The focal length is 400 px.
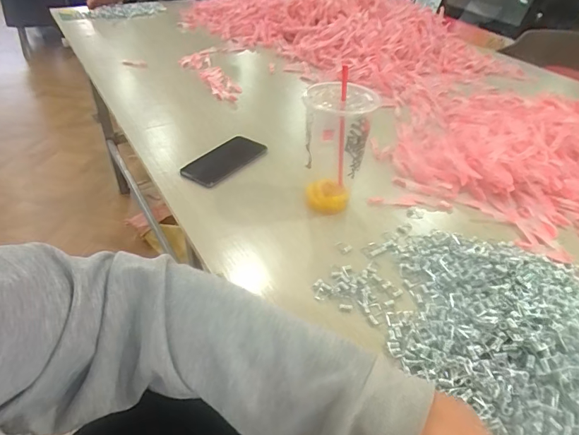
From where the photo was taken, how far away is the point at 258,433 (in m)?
0.316

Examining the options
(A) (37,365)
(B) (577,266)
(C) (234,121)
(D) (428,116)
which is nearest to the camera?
(A) (37,365)

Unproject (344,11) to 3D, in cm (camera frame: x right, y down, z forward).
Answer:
(19.9, -74.7, 146.2)

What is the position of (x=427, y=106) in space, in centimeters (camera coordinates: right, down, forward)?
(34.7, -28.0, 101.3)

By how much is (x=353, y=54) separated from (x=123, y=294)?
1.115 meters

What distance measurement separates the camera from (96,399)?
13.11 inches

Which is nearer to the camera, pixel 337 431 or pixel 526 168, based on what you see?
pixel 337 431

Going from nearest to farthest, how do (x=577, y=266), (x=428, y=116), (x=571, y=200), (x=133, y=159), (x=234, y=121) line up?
(x=577, y=266), (x=571, y=200), (x=428, y=116), (x=234, y=121), (x=133, y=159)

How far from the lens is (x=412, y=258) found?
1.848ft

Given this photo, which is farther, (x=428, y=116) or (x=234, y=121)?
(x=234, y=121)

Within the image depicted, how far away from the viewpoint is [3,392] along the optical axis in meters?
0.277

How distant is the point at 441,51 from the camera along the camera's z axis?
1.293 meters

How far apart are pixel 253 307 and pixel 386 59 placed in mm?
1077

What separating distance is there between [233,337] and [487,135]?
66.3 cm

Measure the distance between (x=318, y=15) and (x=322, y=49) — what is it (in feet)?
0.900

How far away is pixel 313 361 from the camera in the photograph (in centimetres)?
31.8

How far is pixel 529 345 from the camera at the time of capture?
41.4cm

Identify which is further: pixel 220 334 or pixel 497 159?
pixel 497 159

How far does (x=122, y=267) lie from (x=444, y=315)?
14.07 inches

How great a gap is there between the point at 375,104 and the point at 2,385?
0.505 m

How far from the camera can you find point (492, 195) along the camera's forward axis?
27.45 inches

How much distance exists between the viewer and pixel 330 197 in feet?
2.084

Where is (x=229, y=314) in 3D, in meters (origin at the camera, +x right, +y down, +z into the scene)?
(-0.051, 0.083, 0.342)
